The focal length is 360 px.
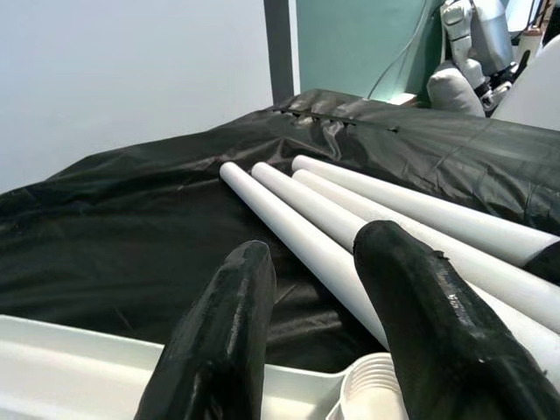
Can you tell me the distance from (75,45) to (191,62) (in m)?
0.187

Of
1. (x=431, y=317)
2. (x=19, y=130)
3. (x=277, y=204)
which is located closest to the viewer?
(x=431, y=317)

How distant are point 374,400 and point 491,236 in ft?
0.493

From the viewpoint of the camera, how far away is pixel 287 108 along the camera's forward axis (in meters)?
0.569

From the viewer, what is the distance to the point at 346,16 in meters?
0.863

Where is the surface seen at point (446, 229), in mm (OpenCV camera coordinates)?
(126, 16, 272)

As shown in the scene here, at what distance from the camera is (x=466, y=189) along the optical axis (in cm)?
33.9

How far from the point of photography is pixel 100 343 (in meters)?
0.223

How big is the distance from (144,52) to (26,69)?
0.547 ft

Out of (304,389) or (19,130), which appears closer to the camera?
(304,389)

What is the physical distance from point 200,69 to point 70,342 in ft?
1.759

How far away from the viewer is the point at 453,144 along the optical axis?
0.406m

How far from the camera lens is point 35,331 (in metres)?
0.230

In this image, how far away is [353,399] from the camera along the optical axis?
18.0 centimetres

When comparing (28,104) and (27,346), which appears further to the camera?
(28,104)

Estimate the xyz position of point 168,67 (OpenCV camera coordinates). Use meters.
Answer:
(-0.197, -0.239, 0.588)

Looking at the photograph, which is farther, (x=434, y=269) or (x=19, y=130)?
(x=19, y=130)

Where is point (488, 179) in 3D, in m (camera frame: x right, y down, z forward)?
(0.204, -0.030, 0.350)

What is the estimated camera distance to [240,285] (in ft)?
0.237

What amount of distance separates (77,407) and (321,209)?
0.217 m

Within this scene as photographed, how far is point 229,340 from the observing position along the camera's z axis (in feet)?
0.200

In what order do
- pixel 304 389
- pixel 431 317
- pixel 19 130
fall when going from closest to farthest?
pixel 431 317 < pixel 304 389 < pixel 19 130
